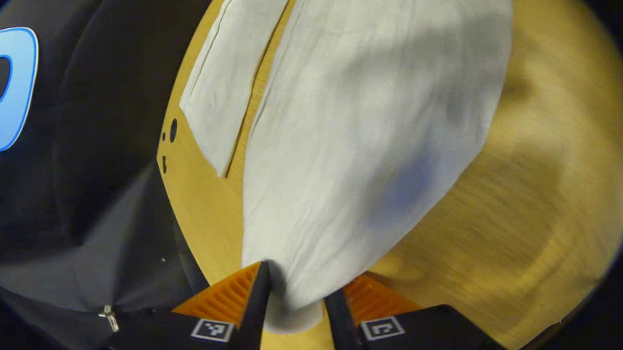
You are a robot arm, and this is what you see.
the surface at (x=201, y=182) vs the surface at (x=364, y=121) nearer: The surface at (x=364, y=121).
the surface at (x=188, y=182) to the surface at (x=234, y=52) straight line: 237 mm.
the surface at (x=132, y=19) or the surface at (x=397, y=22) farther away: The surface at (x=132, y=19).
the surface at (x=188, y=182) depth value: 338 mm.
the surface at (x=186, y=137) depth from viewpoint: 358 mm.
the surface at (x=234, y=52) depth value: 246 mm.
